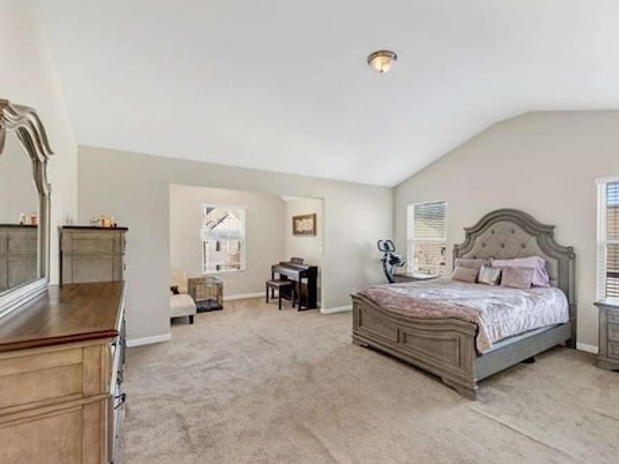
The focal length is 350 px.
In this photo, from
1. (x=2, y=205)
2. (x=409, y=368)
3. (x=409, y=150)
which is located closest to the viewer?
(x=2, y=205)

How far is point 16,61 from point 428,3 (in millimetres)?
2441

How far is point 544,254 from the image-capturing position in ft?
14.1

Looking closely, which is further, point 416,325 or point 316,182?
point 316,182

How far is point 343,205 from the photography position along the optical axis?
20.6ft

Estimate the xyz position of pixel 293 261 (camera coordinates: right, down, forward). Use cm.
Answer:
(-31, 63, 759)

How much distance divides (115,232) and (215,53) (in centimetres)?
189

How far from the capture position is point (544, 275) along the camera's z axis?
417cm

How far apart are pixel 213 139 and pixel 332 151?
5.53 ft

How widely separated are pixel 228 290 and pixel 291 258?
155 cm

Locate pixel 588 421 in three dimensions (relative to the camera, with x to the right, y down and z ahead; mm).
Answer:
(2083, 1410, 2422)

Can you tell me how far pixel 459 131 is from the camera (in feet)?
16.5

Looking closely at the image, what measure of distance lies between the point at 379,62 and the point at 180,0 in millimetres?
1607

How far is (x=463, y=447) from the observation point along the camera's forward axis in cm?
220

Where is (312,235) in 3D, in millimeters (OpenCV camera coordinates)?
(98, 77, 7491)

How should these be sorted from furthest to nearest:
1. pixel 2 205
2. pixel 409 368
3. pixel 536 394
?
pixel 409 368
pixel 536 394
pixel 2 205

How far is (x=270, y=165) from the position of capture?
5.33 m

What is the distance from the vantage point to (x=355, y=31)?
276 centimetres

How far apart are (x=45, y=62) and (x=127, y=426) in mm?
2656

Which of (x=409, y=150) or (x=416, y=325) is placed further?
(x=409, y=150)

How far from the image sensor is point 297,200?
806cm

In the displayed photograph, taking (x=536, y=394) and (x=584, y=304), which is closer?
(x=536, y=394)

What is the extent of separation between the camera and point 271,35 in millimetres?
2824
